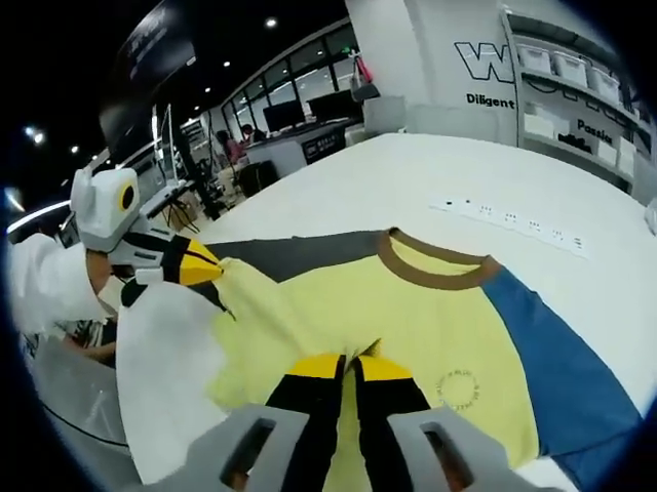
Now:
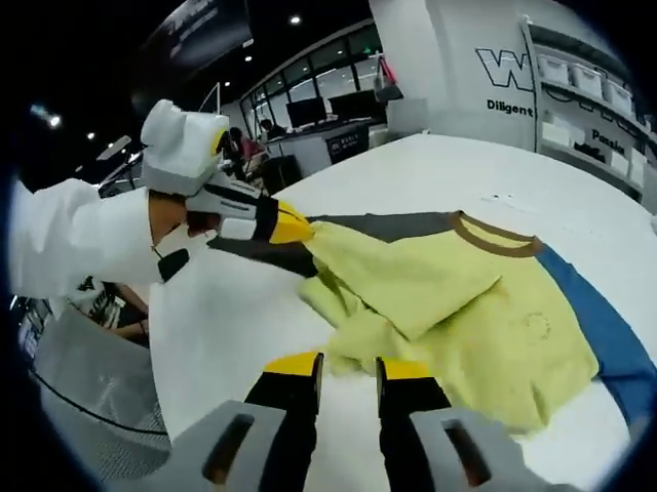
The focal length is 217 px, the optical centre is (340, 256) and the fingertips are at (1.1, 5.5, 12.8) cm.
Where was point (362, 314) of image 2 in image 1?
[248, 359]
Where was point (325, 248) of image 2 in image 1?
[229, 287]
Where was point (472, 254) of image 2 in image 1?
[394, 289]
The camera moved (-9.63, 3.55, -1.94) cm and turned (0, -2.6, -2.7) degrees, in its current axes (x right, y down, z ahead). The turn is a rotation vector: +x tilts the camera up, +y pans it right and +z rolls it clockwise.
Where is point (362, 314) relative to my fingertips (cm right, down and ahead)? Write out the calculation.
Match in image 1: (248, 359)
Lens distortion: too large to triangulate
Estimated depth ≈ 18.1 cm
Right of the camera ≈ 1.9 cm
Down from the camera ≈ 5.0 cm
From the fingertips = (right, down, depth) - fingertips = (1.9, 5.0, 18.1) - (1.1, 5.5, 12.8) = (0.8, -0.5, 5.3) cm
Between the fingers? no
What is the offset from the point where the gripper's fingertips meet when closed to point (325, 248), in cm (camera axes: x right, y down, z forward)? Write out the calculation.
Match in image 1: (229, 287)
Lens distortion: too large to triangulate
Estimated depth ≈ 21.7 cm
Right of the camera = (x - centre x) · depth / focal length = (325 - 340) · 21.7 / 217 = -1.5 cm
Down from the camera = (y - centre y) · depth / focal length = (248 - 256) · 21.7 / 217 = -0.8 cm
From the fingertips = (right, down, depth) - fingertips = (-1.5, -0.8, 21.7) - (1.1, 5.5, 12.8) = (-2.6, -6.3, 8.9) cm
Between the fingers? no
